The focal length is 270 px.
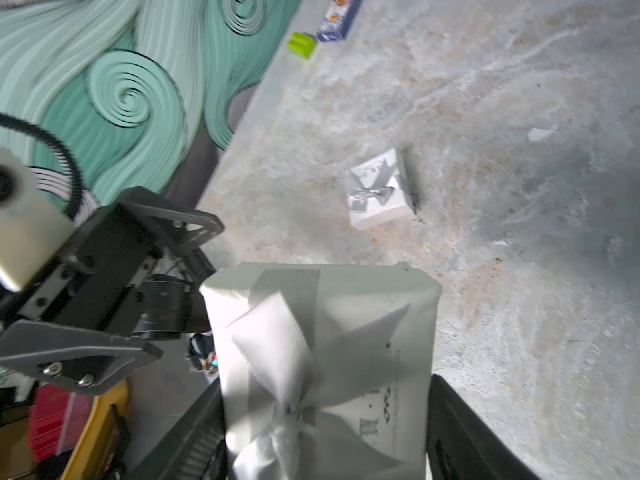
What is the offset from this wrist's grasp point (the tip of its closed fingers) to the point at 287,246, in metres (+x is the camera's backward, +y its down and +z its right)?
(-0.341, -0.040, -0.053)

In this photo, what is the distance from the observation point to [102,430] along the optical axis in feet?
1.83

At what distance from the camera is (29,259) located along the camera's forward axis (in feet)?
0.58

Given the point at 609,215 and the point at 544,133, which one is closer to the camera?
the point at 609,215

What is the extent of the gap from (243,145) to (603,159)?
564mm

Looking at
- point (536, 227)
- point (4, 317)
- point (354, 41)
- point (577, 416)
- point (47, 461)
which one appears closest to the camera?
point (4, 317)

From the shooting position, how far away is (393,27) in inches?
16.65

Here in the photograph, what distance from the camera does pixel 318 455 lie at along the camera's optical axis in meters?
0.08

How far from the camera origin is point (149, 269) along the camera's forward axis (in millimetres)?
245

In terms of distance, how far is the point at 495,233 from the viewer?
277 millimetres

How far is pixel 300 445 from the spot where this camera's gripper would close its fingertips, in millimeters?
17

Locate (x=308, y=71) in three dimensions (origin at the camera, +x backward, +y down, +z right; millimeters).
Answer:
(-520, -305, -22)

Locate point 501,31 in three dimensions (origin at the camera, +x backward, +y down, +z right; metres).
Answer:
(-0.324, -0.239, 0.222)

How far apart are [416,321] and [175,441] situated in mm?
68

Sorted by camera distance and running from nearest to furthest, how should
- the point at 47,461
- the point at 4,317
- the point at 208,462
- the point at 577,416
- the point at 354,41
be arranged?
the point at 208,462 < the point at 4,317 < the point at 577,416 < the point at 354,41 < the point at 47,461

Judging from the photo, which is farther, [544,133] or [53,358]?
[544,133]

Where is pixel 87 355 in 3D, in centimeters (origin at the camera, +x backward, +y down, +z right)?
(-17.2, 6.8, -14.6)

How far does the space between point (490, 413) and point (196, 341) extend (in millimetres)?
441

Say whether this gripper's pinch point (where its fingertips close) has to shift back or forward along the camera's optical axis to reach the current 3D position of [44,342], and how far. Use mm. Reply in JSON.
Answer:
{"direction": "forward", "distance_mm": 63}

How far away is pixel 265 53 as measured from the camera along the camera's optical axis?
25.55 inches

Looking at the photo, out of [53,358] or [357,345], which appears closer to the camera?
[357,345]

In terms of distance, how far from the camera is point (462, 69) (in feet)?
1.12

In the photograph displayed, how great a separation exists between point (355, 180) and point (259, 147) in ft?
0.93

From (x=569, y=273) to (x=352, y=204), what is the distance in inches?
8.68

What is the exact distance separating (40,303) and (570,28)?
20.62 inches

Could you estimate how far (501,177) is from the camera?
11.26 inches

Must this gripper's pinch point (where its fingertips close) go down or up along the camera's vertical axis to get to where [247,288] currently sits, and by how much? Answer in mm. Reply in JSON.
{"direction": "up", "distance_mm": 37}
